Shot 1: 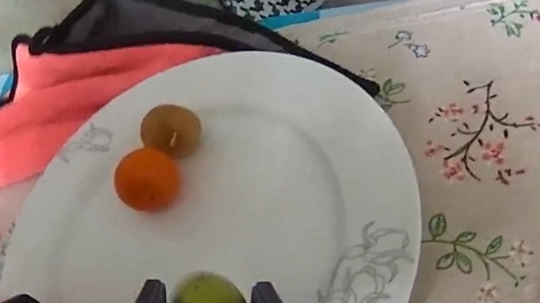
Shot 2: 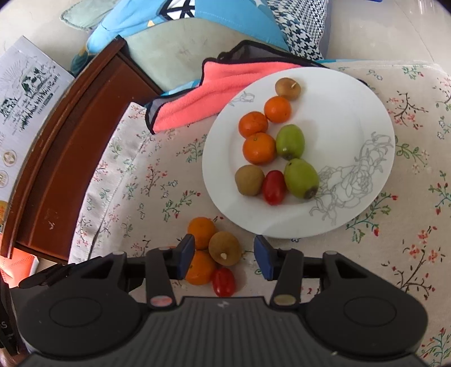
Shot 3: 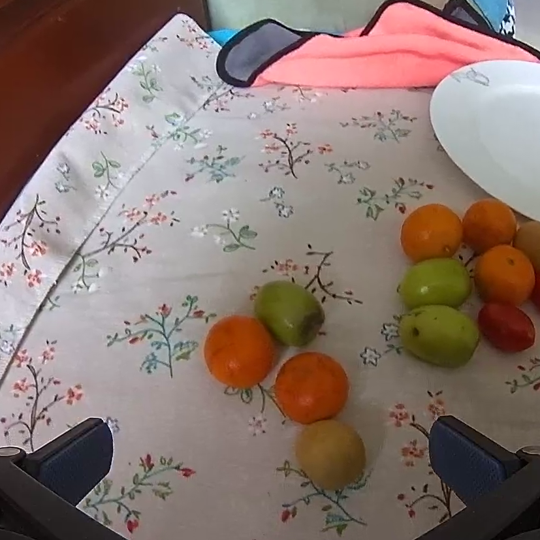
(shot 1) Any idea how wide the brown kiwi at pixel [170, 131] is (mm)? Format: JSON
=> {"value_mm": 30}
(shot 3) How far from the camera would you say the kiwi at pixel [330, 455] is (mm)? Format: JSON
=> {"value_mm": 184}
